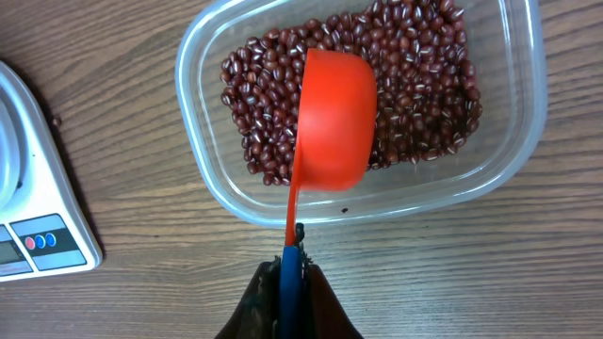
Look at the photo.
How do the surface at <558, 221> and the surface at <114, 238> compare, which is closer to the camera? surface at <558, 221>
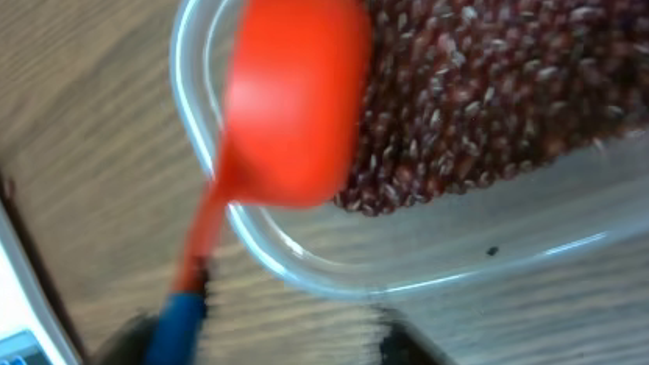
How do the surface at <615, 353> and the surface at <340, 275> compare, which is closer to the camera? surface at <340, 275>
